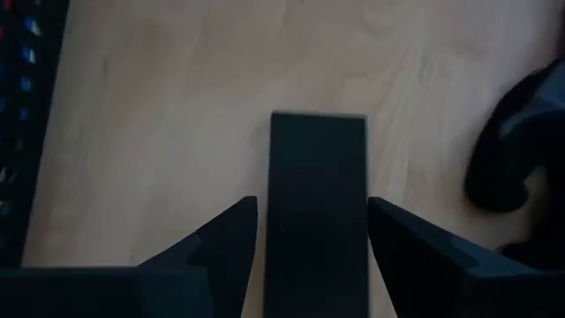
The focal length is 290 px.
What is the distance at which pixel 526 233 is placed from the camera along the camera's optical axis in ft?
0.53

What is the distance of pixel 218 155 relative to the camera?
0.504ft

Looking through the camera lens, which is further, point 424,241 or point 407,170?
point 407,170

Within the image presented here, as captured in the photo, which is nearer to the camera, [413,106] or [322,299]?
[322,299]

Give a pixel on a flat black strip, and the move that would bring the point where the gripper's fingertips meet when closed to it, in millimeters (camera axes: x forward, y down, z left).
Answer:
(319, 185), offset (39, -6, -8)

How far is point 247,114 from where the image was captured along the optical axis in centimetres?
15.9

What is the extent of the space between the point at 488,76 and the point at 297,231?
0.16 metres

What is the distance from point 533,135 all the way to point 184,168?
193 mm

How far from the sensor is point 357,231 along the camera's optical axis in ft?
0.48

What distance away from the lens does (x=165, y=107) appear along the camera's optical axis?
0.15 m

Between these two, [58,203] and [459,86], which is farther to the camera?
[459,86]

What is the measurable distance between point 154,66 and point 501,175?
0.651 feet

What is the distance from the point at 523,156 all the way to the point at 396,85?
7.9cm

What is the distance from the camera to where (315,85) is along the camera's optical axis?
0.17m

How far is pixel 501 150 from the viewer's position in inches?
6.13

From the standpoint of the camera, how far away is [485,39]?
0.18m

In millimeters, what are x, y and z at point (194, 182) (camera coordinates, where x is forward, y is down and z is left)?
(150, 12, 46)

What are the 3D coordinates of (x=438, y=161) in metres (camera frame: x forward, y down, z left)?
(0.166, 0.001, -0.090)
